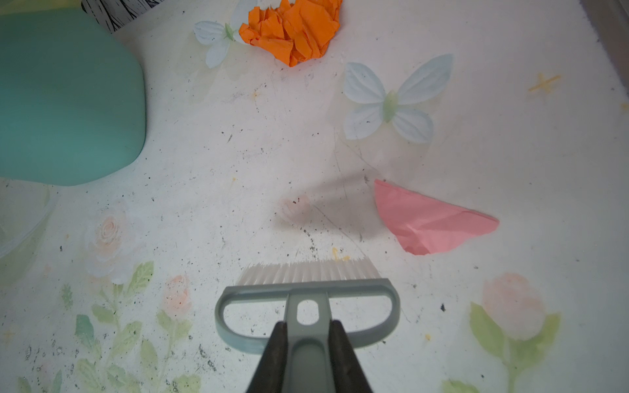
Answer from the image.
- What's the camera depth reading for the spot at pixel [531, 89]? No need to be exact.
- Approx. 7 inches
- Depth of the spot at pixel [195, 288] minus depth of the spot at pixel [465, 81]? No need to be exact.
- Approx. 2 inches
- what is distance of the spot at pixel [376, 113] to the camera
No need to be exact.
- Approx. 9 inches
- Is the spot at pixel [453, 310] or the spot at pixel [159, 339] the nearer one?
- The spot at pixel [453, 310]
- the depth at the spot at pixel [163, 307]? No need to be exact.
- Approx. 11 inches
